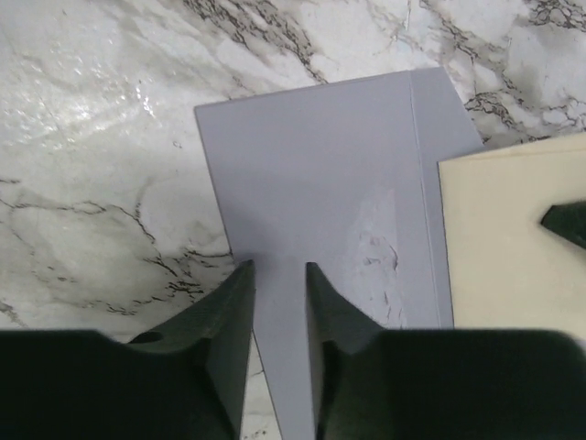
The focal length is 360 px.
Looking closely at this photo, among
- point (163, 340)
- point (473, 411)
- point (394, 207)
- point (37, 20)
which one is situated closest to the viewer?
point (473, 411)

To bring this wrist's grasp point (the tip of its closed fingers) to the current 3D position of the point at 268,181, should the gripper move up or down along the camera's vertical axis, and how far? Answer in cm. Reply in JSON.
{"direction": "up", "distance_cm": 3.8}

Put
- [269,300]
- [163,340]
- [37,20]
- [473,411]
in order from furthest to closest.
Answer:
1. [269,300]
2. [37,20]
3. [163,340]
4. [473,411]

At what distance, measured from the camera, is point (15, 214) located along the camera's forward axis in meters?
0.128

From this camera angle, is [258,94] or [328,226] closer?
[258,94]

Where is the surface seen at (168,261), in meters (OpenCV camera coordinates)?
(-0.054, 0.016, 0.151)

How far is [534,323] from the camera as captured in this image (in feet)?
0.660

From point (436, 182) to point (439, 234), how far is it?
0.099 feet

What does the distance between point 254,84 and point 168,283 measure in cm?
9.3

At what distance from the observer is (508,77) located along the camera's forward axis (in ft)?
0.694

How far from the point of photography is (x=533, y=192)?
185 mm

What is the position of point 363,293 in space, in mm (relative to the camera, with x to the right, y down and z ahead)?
(36, 37, 193)

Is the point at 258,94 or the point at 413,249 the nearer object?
the point at 258,94

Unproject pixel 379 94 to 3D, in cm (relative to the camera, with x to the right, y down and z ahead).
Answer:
(4.2, -6.5, 17.9)

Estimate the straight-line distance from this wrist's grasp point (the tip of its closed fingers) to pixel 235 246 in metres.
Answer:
0.026

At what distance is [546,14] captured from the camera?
0.216m

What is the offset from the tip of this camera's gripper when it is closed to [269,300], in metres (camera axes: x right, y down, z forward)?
(-0.006, 0.017, 0.023)

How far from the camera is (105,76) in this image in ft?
0.435

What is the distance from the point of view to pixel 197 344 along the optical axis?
68 millimetres

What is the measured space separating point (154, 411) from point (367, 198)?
0.150 metres

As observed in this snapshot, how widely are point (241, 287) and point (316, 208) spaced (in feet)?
0.238

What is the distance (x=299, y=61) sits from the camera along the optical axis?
16.0 centimetres

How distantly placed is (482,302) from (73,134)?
8.90 inches

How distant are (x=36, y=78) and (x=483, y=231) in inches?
8.66

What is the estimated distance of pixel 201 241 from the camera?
0.509ft

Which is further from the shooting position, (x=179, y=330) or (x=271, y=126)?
(x=271, y=126)

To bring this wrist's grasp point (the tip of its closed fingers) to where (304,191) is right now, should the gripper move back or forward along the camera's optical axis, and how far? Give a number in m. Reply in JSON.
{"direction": "forward", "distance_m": 0.021}
